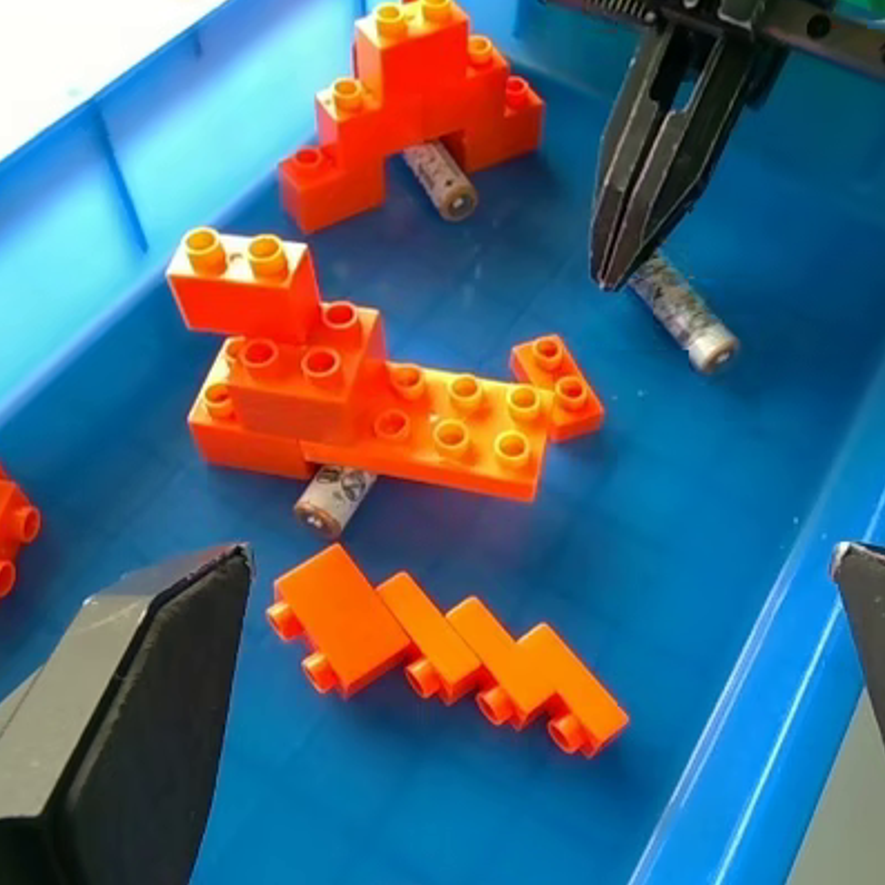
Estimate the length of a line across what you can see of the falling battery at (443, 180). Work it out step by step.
Actual size: about 2.7 cm
Edge pixels: (419, 144), (468, 217)
Size in pixels = sqrt((468 - 419)^2 + (217 - 144)^2) = 88 px
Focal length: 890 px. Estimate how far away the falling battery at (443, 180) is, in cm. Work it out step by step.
Depth = focal length * actual size / size in pixels = 890 * 2.7 / 88 = 27.3 cm
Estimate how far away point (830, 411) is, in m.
0.244
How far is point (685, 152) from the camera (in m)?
0.224
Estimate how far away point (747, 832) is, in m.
0.139
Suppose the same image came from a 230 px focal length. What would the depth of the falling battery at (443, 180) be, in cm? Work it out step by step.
Depth = focal length * actual size / size in pixels = 230 * 2.7 / 88 = 7.1 cm
